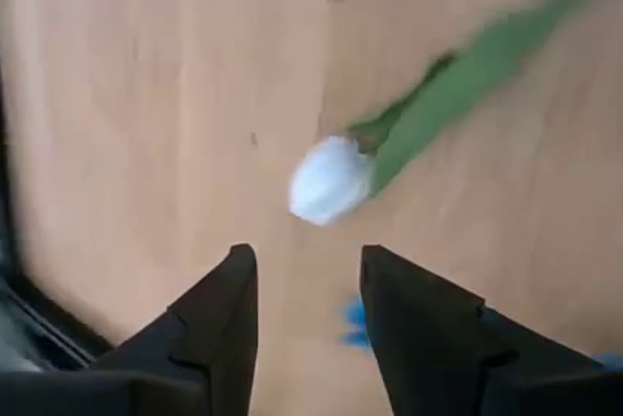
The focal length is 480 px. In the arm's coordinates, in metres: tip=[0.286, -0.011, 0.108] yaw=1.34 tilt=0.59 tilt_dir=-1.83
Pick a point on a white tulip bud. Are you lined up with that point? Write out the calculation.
White tulip bud: pixel (328, 182)
Going straight down, the gripper lands at: (451, 152)
Offset right in the picture: about -0.054 m
Offset up in the picture: about -0.021 m
Picture right, in the arm's axes = (cos(yaw), sin(yaw)) = (cos(1.34), sin(1.34)) = (0.229, 0.973)
Picture up, in the arm's axes = (-sin(yaw), cos(yaw)) = (-0.973, 0.229)
Move = offset right * picture right + offset up * picture up = -0.054 * (0.229, 0.973) + (-0.021) * (-0.973, 0.229) = (0.008, -0.057) m
Target = tip + move = (0.286, -0.011) + (0.008, -0.057) = (0.294, -0.068) m
Distance to move = sqrt(0.008^2 + (-0.057)^2) = 0.058 m
Lined up (within 0.02 m)? 0.058 >= 0.02, so no
